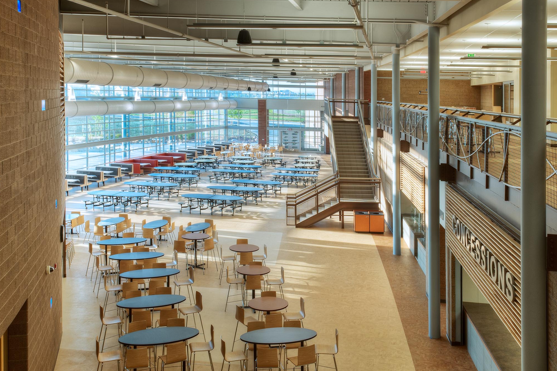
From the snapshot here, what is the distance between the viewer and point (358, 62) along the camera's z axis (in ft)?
73.3

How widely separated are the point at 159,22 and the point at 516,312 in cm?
853

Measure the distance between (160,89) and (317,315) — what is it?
26.8 metres

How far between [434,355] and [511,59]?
30.8ft

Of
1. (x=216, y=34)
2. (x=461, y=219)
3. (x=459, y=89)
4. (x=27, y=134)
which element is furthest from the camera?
(x=459, y=89)

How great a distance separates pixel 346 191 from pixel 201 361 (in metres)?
11.7

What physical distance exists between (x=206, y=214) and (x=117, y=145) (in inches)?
559

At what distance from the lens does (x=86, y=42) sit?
58.1 ft

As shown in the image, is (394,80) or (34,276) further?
(394,80)

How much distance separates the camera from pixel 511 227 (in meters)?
6.29

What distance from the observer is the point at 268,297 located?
977cm

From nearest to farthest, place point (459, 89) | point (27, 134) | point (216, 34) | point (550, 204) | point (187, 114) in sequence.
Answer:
point (550, 204), point (27, 134), point (216, 34), point (459, 89), point (187, 114)

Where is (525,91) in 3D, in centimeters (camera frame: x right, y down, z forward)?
(215, -82, 499)

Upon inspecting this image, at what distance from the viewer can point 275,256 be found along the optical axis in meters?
15.0

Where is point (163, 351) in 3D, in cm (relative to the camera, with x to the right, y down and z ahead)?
(-186, 268, 952)

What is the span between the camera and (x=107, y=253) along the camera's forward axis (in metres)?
14.7

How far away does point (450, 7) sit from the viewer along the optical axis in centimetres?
856

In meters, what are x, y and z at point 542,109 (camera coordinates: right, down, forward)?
(2.26, -0.65, 4.91)

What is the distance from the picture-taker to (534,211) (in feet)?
16.1

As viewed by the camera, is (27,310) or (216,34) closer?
(27,310)

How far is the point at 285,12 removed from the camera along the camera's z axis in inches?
422

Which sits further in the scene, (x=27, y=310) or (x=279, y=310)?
(x=279, y=310)

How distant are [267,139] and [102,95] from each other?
19.5 m
